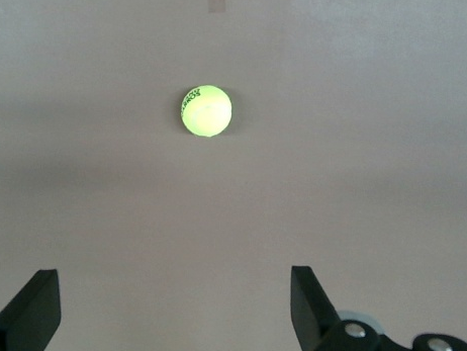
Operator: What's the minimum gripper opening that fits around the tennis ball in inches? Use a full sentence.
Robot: The width of the tennis ball is 2.5 inches.
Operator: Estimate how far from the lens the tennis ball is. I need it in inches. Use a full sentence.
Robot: Looking through the camera, the tennis ball is about 19.7 inches away.
